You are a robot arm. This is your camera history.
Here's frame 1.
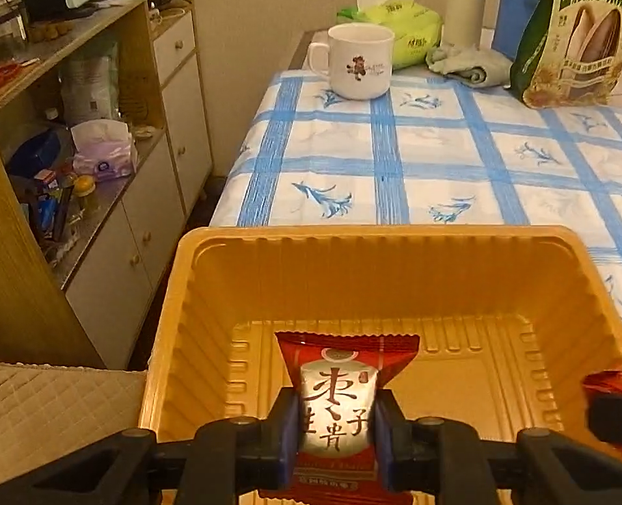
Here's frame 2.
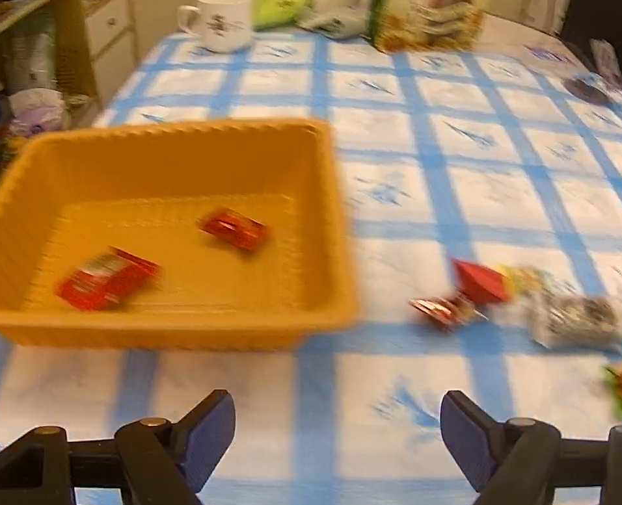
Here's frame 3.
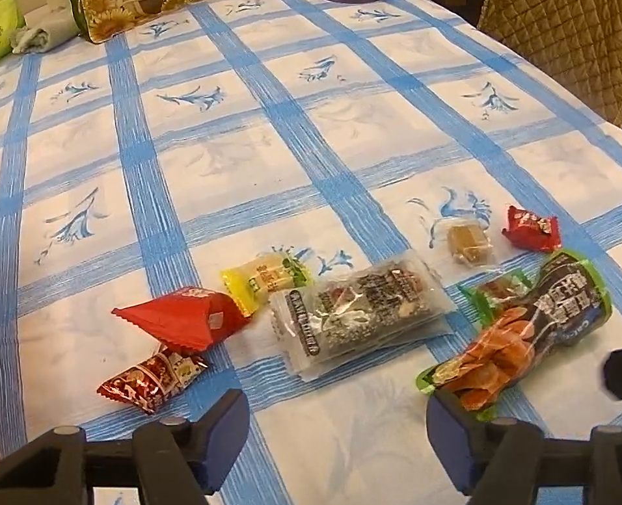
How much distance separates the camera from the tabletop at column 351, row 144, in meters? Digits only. 0.347
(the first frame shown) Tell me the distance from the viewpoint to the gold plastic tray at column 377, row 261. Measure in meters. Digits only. 0.311
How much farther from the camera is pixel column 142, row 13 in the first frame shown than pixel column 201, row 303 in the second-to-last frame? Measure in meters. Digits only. 0.628
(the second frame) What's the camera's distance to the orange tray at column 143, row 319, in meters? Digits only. 0.251
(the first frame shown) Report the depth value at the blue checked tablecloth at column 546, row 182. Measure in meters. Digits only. 0.463
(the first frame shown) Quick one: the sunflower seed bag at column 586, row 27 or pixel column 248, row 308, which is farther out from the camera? sunflower seed bag at column 586, row 27
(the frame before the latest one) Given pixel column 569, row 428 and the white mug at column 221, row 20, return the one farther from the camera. white mug at column 221, row 20
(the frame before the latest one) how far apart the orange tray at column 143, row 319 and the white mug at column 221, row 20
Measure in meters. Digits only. 0.522
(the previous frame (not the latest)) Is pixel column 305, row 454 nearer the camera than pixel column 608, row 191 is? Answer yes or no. Yes
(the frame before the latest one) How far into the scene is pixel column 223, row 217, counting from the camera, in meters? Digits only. 0.373
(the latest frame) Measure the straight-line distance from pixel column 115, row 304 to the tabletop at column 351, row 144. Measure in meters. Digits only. 0.197
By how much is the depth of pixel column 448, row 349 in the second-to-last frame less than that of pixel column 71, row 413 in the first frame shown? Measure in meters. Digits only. 0.303
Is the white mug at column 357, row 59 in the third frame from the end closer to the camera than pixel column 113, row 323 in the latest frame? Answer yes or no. No
